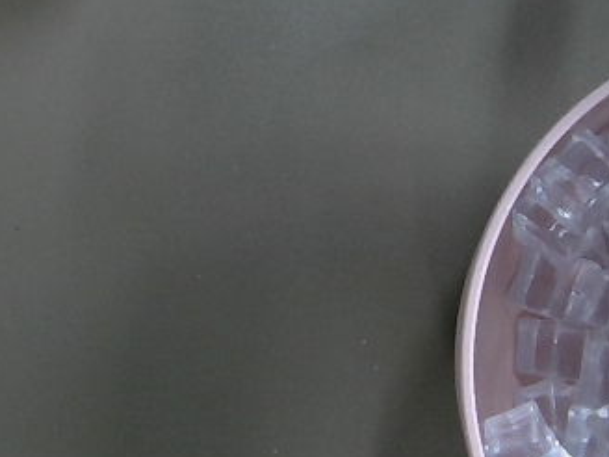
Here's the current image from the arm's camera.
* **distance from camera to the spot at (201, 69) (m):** 0.342
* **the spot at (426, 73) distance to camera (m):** 0.348
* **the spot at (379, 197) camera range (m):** 0.341
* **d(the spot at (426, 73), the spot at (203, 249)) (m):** 0.114
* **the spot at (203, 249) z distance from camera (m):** 0.335
